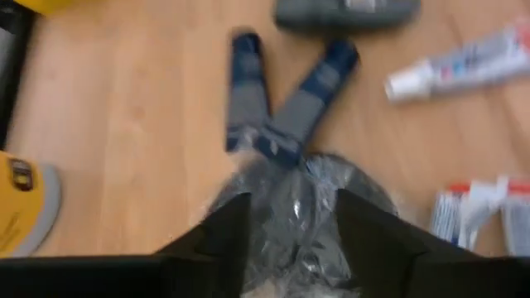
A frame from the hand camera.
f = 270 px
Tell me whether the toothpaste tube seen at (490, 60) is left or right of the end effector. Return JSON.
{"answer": "right"}
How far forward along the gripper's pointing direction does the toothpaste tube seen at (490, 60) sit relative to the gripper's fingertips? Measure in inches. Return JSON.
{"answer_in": 4}
